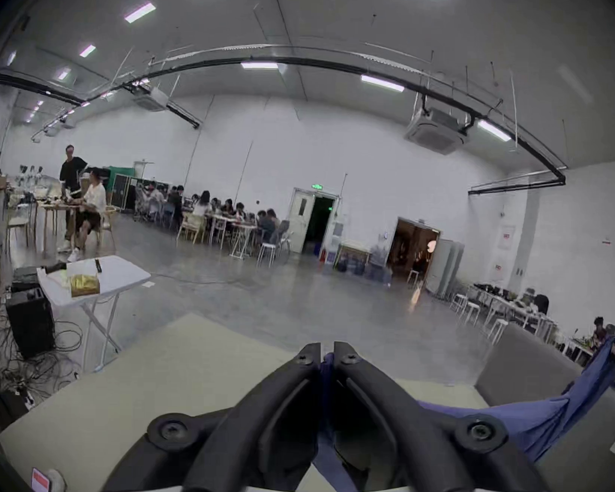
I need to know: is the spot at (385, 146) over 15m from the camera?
No
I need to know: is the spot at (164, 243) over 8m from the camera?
No
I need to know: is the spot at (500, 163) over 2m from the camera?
Yes
